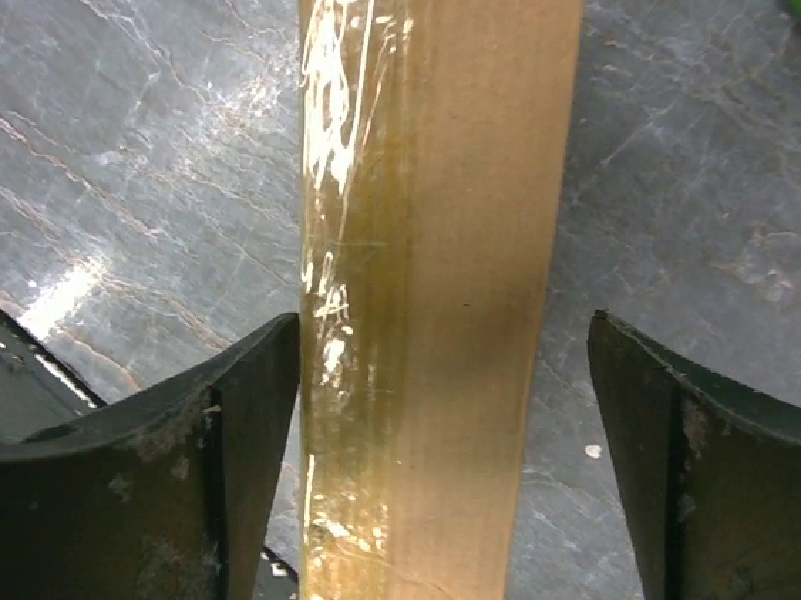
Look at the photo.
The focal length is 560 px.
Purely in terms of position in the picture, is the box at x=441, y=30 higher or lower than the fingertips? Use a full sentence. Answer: The box at x=441, y=30 is higher in the picture.
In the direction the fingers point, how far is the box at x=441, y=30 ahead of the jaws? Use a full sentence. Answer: The remaining forward travel before the fingers are even with the box at x=441, y=30 is 0.6 inches.
